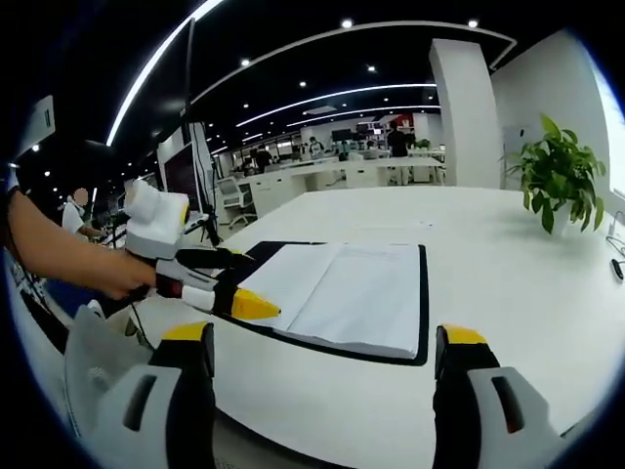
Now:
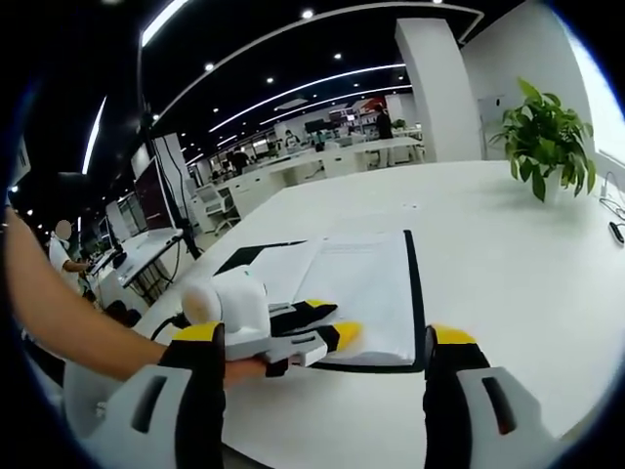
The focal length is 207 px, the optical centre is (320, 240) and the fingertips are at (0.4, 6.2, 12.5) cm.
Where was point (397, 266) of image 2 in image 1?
[410, 275]
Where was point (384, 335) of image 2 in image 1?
[391, 332]
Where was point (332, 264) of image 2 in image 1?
[350, 266]
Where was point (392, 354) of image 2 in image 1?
[396, 348]
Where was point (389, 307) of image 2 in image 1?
[398, 309]
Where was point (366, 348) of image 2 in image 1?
[374, 341]
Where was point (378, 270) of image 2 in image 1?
[392, 276]
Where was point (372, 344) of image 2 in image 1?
[380, 339]
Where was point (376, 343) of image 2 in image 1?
[383, 338]
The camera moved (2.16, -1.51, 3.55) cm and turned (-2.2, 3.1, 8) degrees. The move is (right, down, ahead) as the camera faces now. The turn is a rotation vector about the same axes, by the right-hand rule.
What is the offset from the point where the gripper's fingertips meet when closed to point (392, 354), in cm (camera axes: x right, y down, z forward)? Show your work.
Match in image 1: (396, 348)
Lens distortion: too large to triangulate
Depth by eye ≈ 19.2 cm
Right of the camera ≈ 7.8 cm
Down from the camera ≈ 12.5 cm
Offset = (right, down, depth) − fingertips = (7.8, 12.5, 19.2) − (0.4, 6.2, 12.5) = (7.4, 6.3, 6.7) cm
Between the fingers? no
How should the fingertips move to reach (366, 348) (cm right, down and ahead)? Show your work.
Match in image 1: (374, 341)
Lens distortion: too large to triangulate
Depth by eye ≈ 20.9 cm
Right of the camera ≈ 5.3 cm
Down from the camera ≈ 12.4 cm
Offset = (right, down, depth) − fingertips = (5.3, 12.4, 20.9) − (0.4, 6.2, 12.5) = (4.9, 6.2, 8.4) cm
Between the fingers? no
